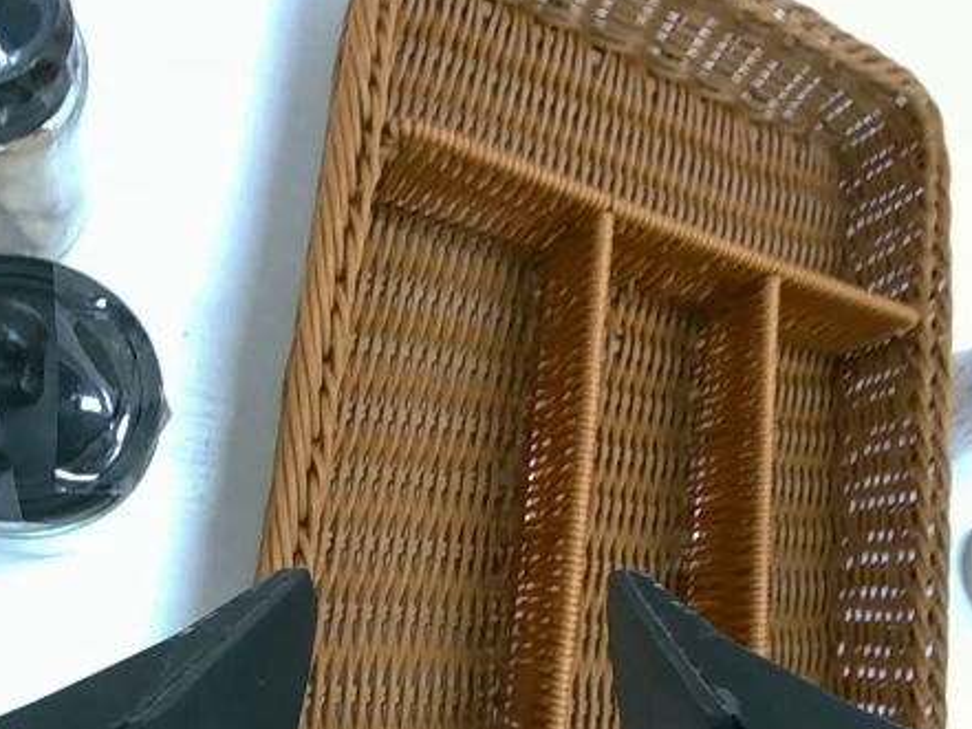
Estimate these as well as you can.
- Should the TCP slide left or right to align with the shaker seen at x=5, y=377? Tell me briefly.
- Going by the photo, left.
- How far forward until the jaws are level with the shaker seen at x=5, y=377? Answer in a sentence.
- It's 5.4 cm.
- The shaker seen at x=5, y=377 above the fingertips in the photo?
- Yes.
